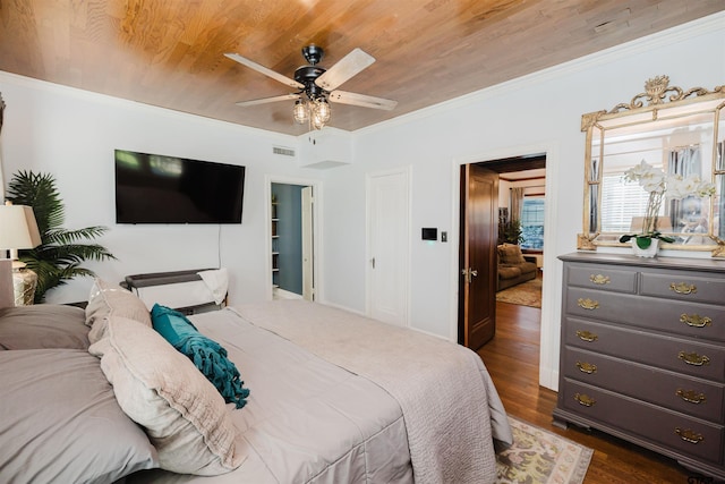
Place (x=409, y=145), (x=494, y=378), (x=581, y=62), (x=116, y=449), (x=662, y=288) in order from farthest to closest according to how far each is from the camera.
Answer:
(x=409, y=145) → (x=494, y=378) → (x=581, y=62) → (x=662, y=288) → (x=116, y=449)

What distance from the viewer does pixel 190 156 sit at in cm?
384

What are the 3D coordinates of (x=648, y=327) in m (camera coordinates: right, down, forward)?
(1.67, 0.50, 1.92)

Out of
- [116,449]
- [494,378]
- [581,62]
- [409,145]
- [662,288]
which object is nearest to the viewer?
[116,449]

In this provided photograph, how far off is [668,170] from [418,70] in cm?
191

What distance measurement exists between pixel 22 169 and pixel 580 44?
15.2 feet

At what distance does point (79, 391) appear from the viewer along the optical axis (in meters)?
0.91

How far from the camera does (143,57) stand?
246cm

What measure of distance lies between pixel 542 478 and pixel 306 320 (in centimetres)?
169

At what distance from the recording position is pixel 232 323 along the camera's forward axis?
7.57ft

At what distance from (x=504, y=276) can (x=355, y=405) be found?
19.1 ft

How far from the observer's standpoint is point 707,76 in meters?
2.11

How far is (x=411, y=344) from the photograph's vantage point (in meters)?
1.93

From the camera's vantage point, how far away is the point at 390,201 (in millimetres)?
4129

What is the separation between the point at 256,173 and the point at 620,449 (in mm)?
4401

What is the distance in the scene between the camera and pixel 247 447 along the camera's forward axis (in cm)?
108

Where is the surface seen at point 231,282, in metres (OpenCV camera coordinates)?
(-1.67, 0.52, 4.20)

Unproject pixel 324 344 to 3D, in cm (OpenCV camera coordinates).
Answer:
(-22, 60, 194)

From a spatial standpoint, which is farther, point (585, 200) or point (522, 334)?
point (522, 334)

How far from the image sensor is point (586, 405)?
85.3 inches

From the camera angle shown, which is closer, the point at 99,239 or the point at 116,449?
the point at 116,449

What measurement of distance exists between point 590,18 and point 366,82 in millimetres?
1600

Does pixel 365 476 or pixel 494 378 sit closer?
pixel 365 476
